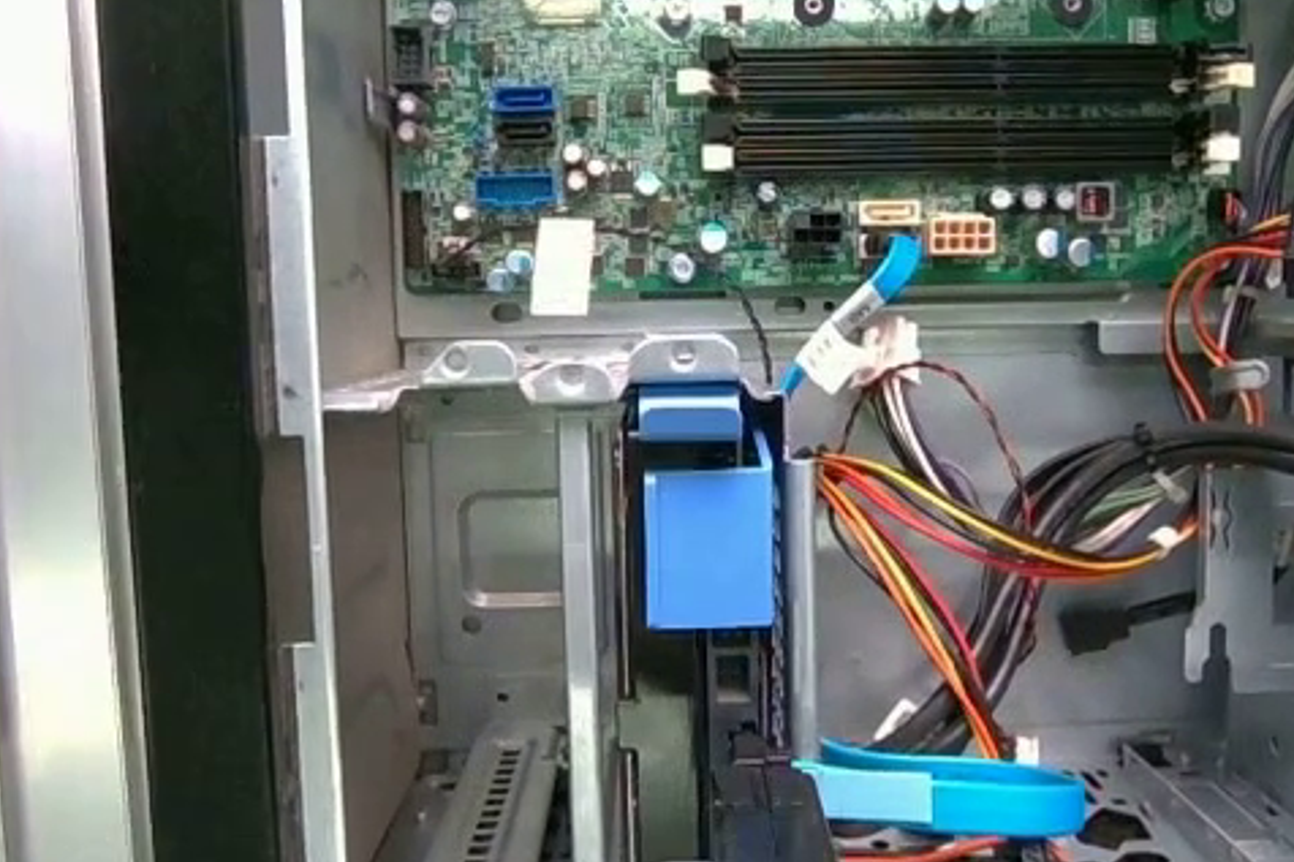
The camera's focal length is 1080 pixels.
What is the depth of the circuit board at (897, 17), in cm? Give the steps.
Real size ≈ 24.2 cm
Edge pixels: (392, 17), (1235, 17)
Size in pixels = 1235 - 392 = 843 px
Depth = focal length * real size / size in pixels = 1080 * 24.2 / 843 = 31.0 cm
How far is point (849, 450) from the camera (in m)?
0.326
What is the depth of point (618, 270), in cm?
31.1
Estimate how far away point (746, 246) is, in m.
0.311
